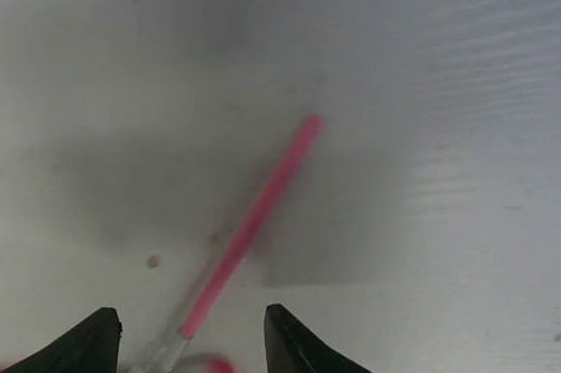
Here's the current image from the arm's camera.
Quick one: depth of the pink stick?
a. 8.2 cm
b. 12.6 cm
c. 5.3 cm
b
